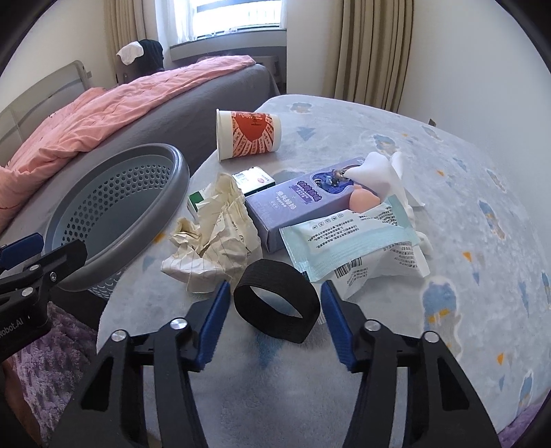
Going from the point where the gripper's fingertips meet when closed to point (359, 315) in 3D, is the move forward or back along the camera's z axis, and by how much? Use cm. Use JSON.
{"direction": "back", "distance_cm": 4.6}

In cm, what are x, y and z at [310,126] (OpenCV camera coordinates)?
(6.2, -18.8, 34.7)

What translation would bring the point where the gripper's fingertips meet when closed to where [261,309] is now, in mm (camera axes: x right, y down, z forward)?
(-11, 16, 7)

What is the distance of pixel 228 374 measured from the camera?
0.381 feet

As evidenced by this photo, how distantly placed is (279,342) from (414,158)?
351mm

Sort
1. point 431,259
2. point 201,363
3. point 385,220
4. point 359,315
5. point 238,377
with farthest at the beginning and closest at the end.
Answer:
1. point 431,259
2. point 385,220
3. point 238,377
4. point 359,315
5. point 201,363

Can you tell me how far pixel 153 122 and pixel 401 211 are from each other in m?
0.53

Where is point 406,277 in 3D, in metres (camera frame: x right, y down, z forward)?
(0.116, 0.042, 0.161)

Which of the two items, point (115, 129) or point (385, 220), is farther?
point (115, 129)

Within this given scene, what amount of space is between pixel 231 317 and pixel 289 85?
2135mm

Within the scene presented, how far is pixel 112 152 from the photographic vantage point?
318mm

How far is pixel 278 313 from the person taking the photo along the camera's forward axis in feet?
0.46

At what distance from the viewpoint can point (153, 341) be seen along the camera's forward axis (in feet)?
0.22

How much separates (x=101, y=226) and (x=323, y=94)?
1.94 meters

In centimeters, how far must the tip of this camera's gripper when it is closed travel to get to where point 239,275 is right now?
3.1

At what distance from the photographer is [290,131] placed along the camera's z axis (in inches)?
13.05

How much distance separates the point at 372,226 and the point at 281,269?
7.6 centimetres

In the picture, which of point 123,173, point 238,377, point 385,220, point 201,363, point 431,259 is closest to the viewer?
point 201,363

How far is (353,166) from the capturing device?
210 mm

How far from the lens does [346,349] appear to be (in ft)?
0.23

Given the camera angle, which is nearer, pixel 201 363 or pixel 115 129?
pixel 201 363

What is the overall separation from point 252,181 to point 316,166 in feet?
0.35

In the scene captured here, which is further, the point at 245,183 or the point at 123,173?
the point at 123,173

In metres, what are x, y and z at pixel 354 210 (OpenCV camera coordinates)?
(0.067, -0.017, 0.173)

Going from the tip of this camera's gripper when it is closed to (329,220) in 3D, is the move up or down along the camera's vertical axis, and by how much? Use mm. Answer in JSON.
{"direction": "up", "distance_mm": 44}

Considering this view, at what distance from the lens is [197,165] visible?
58.5 centimetres

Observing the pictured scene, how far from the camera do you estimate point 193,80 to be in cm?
54.4
